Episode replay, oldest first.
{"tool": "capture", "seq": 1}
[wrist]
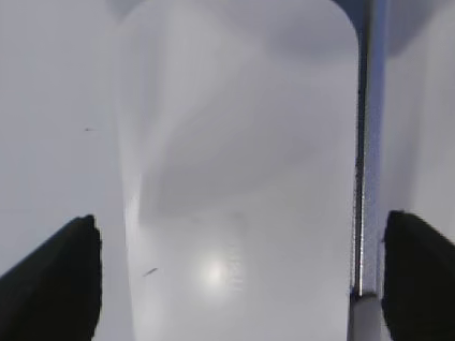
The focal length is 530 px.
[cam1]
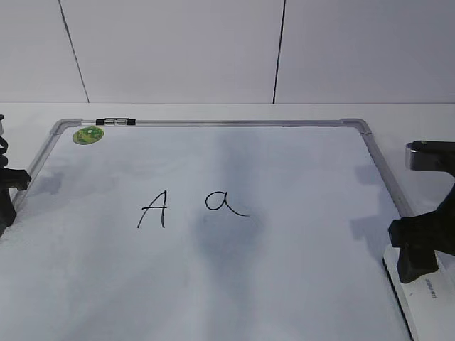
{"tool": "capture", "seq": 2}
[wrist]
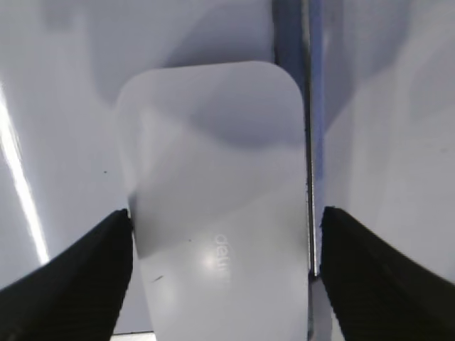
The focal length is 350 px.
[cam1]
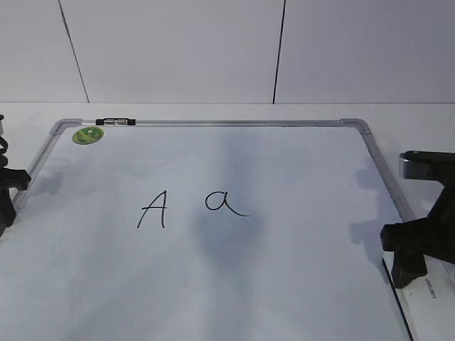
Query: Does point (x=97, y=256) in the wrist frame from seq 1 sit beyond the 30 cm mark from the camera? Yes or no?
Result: No.
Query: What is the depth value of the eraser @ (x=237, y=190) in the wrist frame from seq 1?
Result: Around 14.6 cm.
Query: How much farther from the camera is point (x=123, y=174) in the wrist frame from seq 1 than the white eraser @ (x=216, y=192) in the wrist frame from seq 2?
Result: 2.4 cm.
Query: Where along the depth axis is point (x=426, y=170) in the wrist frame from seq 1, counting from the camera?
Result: Around 18.1 cm.
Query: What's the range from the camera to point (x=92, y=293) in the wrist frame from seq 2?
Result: Around 8.8 cm.
